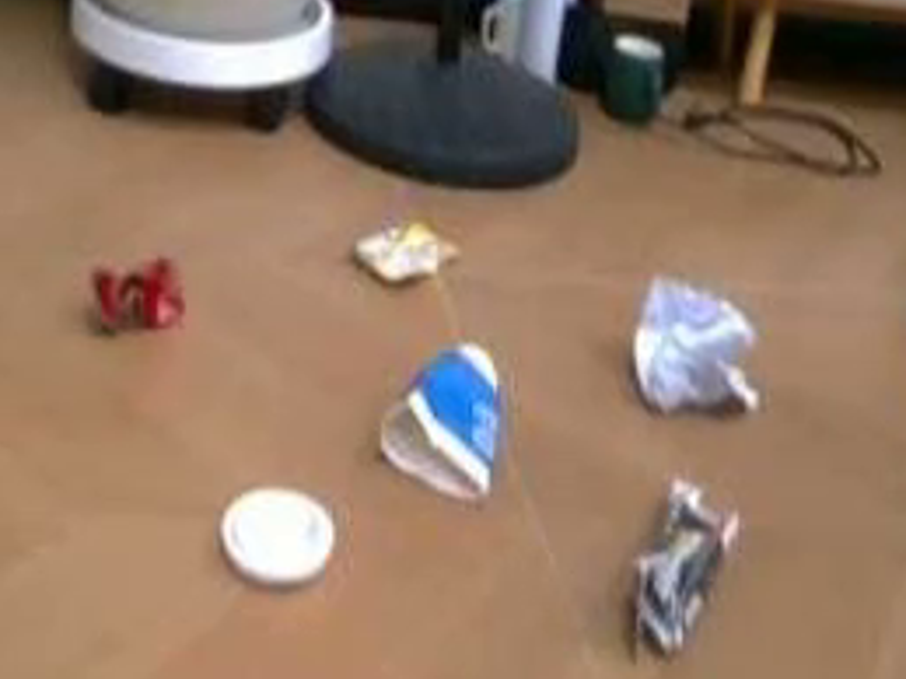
Input: Check whether the width of the garbage at (694, 341) is under 60 mm. Write 1 for yes and 0 for no.
Output: 0
